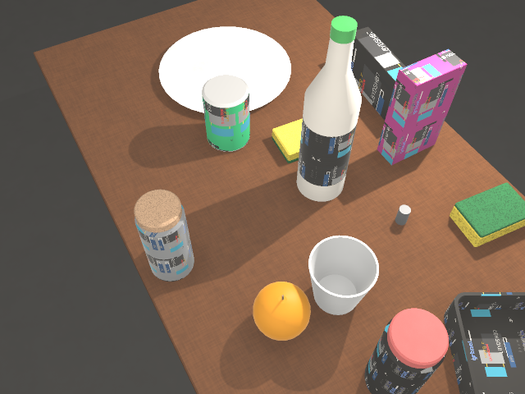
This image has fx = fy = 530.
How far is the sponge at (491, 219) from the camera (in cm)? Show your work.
True span: about 7.0 cm
Opposite edges: (480, 193), (499, 236)
Apparent span = sqrt((499 - 480)^2 + (236 - 193)^2) = 47 px
Distance = focal length * true span / apparent span = 530 * 7.0 / 47 = 78.9 cm
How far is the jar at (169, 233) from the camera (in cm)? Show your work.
True span: about 5.8 cm
Opposite edges: (142, 241), (187, 229)
Apparent span = sqrt((187 - 142)^2 + (241 - 229)^2) = 47 px
Distance = focal length * true span / apparent span = 530 * 5.8 / 47 = 65.4 cm
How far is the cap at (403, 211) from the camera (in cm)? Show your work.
True span: about 3.2 cm
Opposite edges: (399, 224), (406, 205)
Apparent span = sqrt((406 - 399)^2 + (224 - 205)^2) = 20 px
Distance = focal length * true span / apparent span = 530 * 3.2 / 20 = 84.8 cm
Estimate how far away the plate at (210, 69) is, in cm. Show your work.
True span: about 24.7 cm
Opposite edges: (159, 71), (290, 66)
Apparent span = sqrt((290 - 159)^2 + (71 - 66)^2) = 131 px
Distance = focal length * true span / apparent span = 530 * 24.7 / 131 = 99.9 cm
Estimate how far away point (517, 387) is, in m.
0.66
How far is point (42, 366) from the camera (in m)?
1.36
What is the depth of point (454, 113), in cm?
191.2
